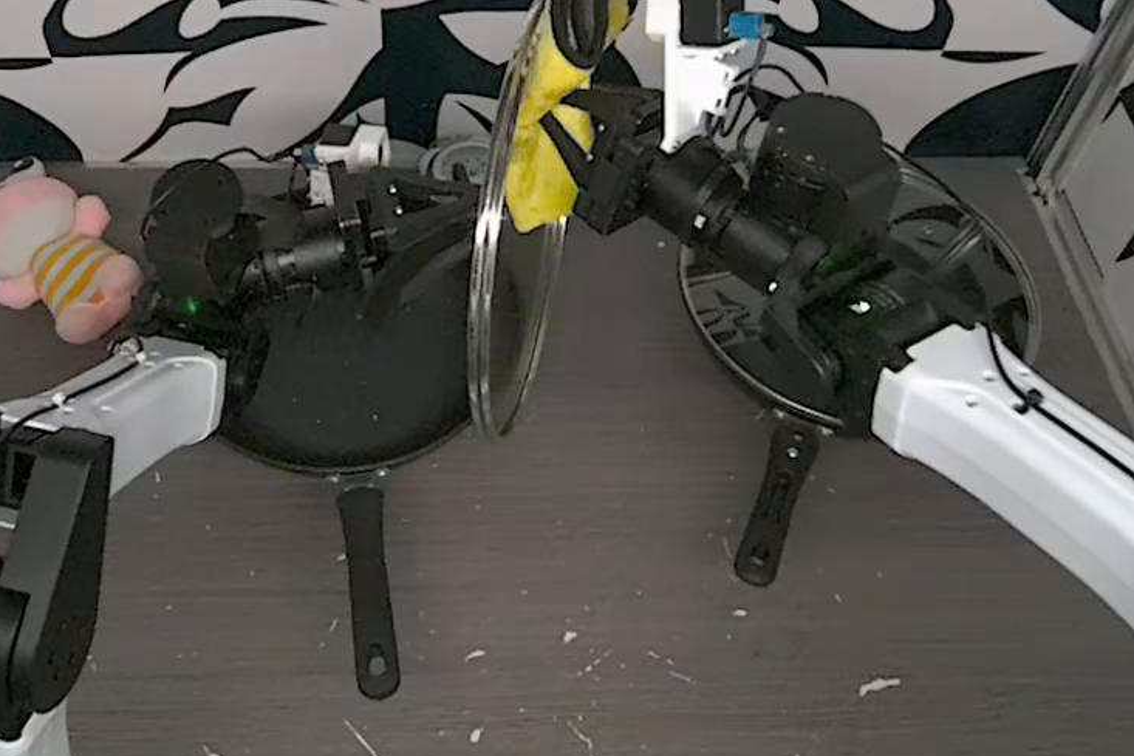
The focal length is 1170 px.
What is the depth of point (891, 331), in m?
0.597
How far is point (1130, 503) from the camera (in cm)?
49.8
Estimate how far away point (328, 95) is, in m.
1.208
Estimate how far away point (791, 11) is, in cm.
113.9
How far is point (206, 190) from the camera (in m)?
0.711
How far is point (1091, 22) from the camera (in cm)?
115.4
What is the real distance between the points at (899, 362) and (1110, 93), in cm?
78.4
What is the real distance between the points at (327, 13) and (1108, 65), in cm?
76.6
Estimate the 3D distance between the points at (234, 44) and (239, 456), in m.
0.448
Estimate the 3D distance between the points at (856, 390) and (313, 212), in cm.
36.9
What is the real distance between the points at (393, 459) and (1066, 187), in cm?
82.9
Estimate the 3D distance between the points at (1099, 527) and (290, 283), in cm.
48.4
